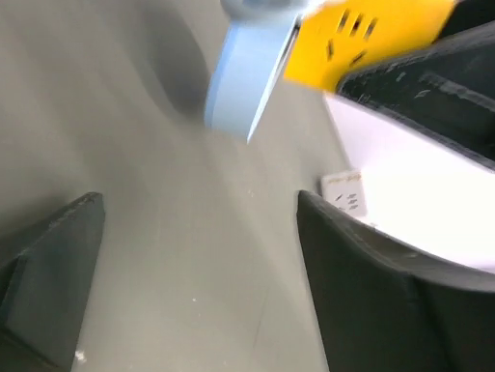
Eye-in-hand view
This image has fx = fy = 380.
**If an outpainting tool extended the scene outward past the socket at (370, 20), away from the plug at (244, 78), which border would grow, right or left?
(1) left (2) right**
(2)

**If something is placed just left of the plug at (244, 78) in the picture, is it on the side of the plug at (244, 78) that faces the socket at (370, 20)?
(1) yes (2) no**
(2)

